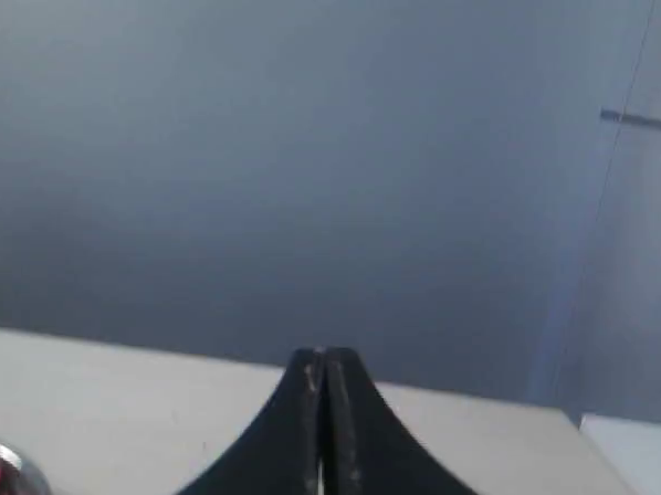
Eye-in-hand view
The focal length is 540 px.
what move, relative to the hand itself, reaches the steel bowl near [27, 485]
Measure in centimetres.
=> left: 21.6, down: 23.3, forward: 21.3
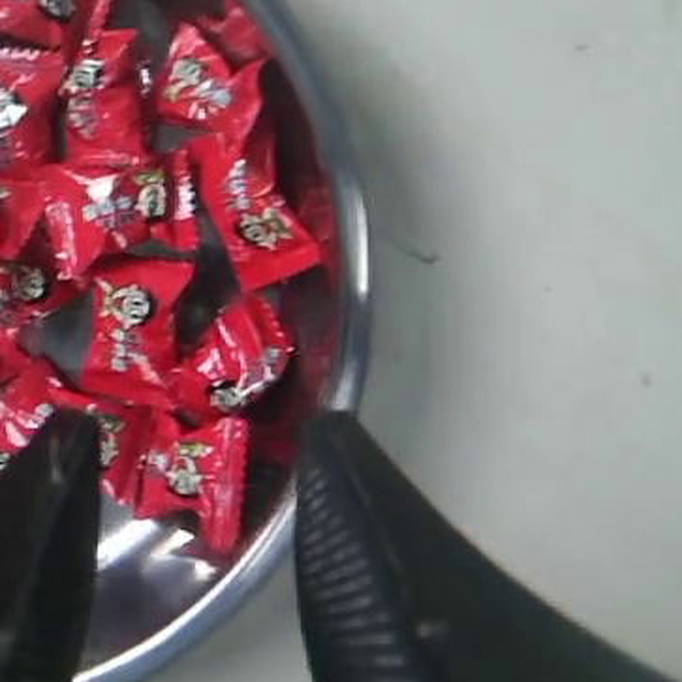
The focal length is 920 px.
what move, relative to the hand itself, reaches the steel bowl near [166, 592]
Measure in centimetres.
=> left: 0.9, down: 10.2, forward: 9.3
